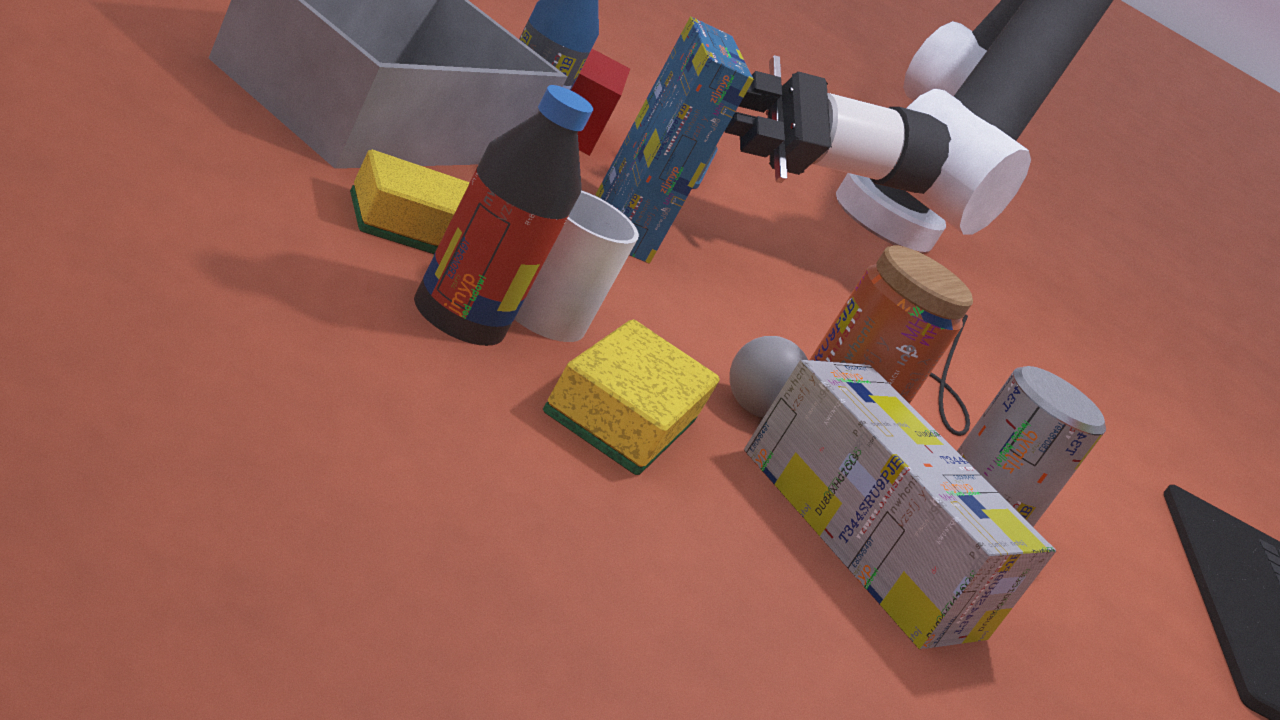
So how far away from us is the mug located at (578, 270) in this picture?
98.1 centimetres
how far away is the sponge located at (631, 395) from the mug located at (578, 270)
11.4 centimetres
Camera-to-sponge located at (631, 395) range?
90.7 centimetres
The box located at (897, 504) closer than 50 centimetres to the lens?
No
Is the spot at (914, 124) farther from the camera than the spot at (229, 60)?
Yes
